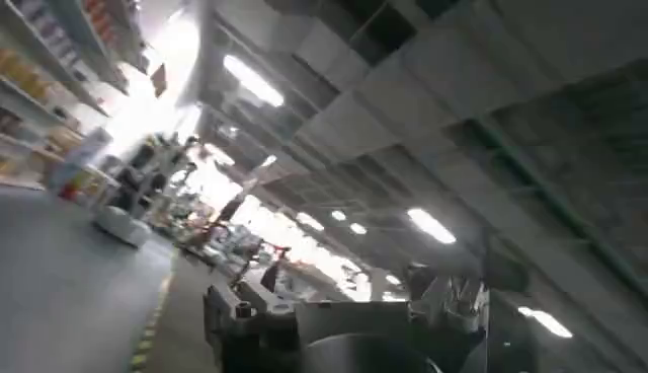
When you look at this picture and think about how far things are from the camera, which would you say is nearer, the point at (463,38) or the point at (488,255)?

the point at (488,255)

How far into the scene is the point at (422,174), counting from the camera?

602 cm

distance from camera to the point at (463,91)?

319 cm

